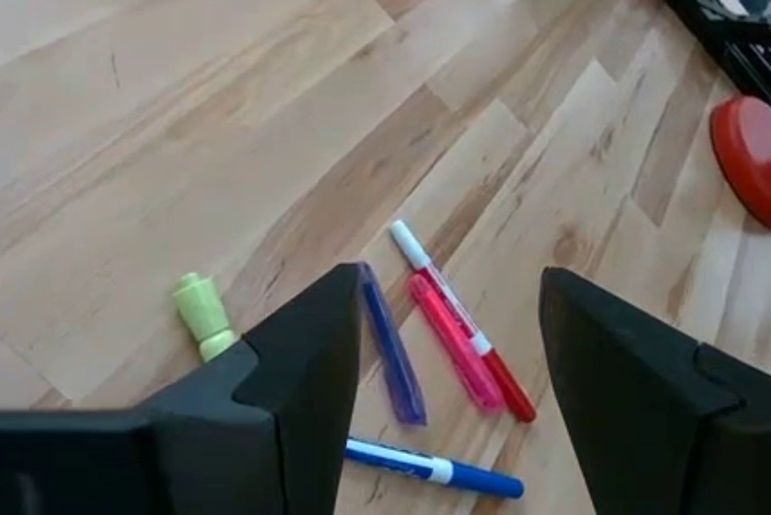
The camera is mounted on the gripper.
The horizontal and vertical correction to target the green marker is 10.2 cm left and 7.2 cm down.
